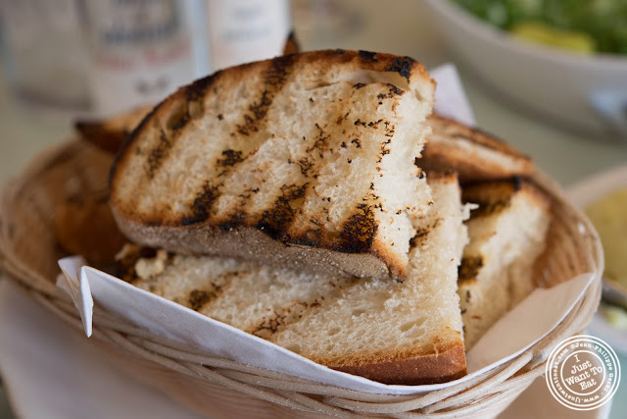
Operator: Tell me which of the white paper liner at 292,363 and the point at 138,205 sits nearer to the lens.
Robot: white paper liner at 292,363
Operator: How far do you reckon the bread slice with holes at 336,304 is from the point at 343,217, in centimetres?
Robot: 3.3
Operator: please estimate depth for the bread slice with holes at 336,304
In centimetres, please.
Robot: 30.3
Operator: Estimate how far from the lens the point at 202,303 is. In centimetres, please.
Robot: 31.5
